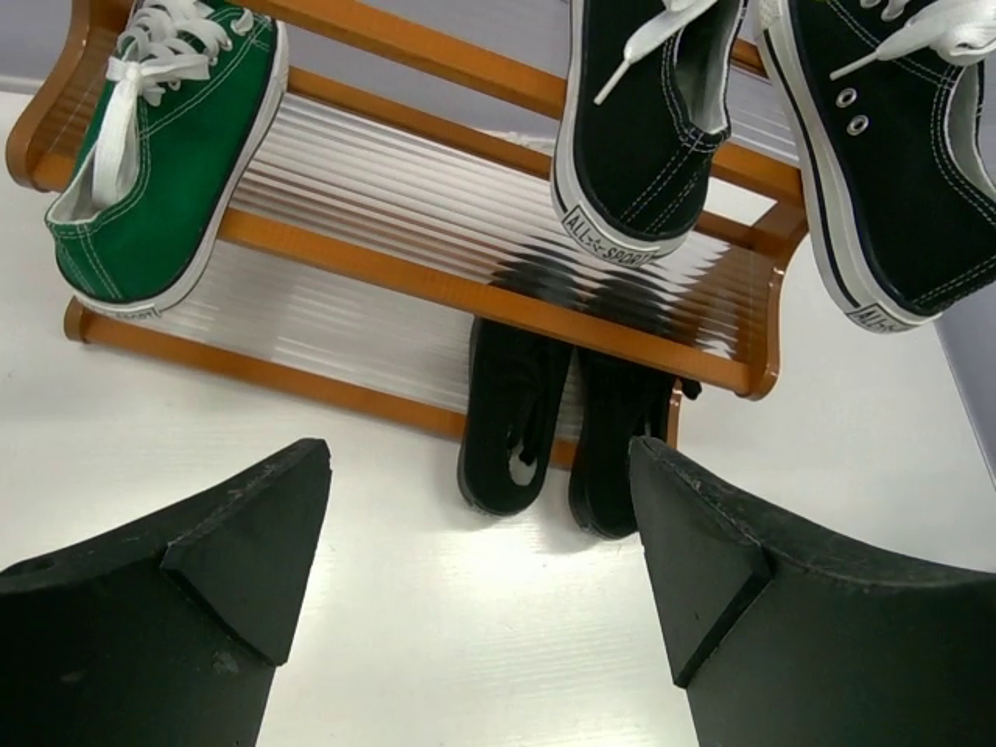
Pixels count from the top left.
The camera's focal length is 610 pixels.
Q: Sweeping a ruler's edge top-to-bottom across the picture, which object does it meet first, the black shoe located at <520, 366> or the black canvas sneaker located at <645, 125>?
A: The black canvas sneaker
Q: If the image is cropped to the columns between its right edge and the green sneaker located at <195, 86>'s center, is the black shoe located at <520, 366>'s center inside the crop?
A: Yes
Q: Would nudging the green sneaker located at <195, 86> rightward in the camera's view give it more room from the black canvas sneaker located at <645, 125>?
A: No
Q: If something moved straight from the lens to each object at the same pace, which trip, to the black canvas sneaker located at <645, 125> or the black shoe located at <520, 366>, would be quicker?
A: The black canvas sneaker
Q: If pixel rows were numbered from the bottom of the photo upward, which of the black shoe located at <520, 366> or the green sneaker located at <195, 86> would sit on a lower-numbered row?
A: The black shoe
